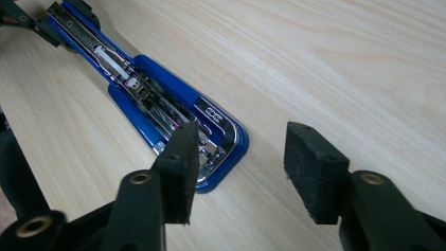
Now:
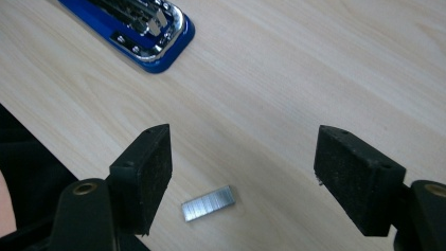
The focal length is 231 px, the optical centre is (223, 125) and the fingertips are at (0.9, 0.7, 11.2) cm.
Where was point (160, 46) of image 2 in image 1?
[211, 166]
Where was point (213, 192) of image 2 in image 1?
out of view
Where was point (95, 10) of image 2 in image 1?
[145, 119]
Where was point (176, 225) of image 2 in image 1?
out of view
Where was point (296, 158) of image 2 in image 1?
out of view
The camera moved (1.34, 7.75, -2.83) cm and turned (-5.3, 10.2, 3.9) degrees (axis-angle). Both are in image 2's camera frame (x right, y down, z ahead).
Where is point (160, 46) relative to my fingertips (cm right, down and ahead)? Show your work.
Same point in image 1: (211, 166)
Lens distortion: small
Without the rotation = (211, 166) rotated by (5.3, -10.2, -3.9) degrees = (172, 147)
Shift in y = 147 − 46 = 101 px
Pixels from centre = 147 − 125 = 22 px
Depth = (focal length × move down − pixels from centre × move ahead) / shift = (231 × 7.75 − 22 × (-2.83)) / 101 = (1790.25 − (-62.26)) / 101 = 1852.51 / 101 = 18.3 cm
Right of the camera = (x − centre x) × depth / focal length = (160 − 223) × 18.3 / 231 = -5.0 cm
Down from the camera = (y − centre y) × depth / focal length = (46 − 125) × 18.3 / 231 = -6.3 cm
Offset = (right, down, depth) − fingertips = (-5.0, -6.3, 18.3) − (0.9, 0.7, 11.2) = (-5.9, -7.0, 7.1) cm
If I closed now, would that point be between the fingertips? no
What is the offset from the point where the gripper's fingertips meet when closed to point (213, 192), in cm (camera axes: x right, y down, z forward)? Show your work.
Same point in image 1: out of view, so can't triangulate
Estimated depth ≈ 16.1 cm
Right of the camera = (x − centre x) × depth / focal length = (213 − 223) × 16.1 / 231 = -0.7 cm
Down from the camera = (y − centre y) × depth / focal length = (192 − 125) × 16.1 / 231 = 4.7 cm
Offset = (right, down, depth) − fingertips = (-0.7, 4.7, 16.1) − (0.9, 0.7, 11.2) = (-1.6, 4.0, 4.9) cm
If I closed now, would that point be between the fingertips? no
